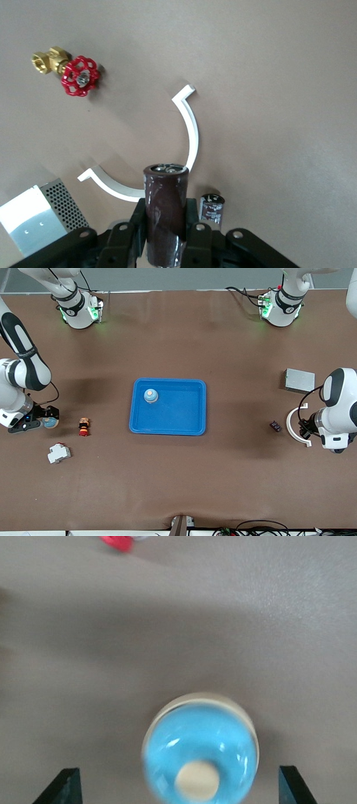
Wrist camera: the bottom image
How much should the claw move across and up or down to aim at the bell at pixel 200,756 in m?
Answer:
right by 0.010 / up by 0.011
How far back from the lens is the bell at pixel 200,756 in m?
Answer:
0.156
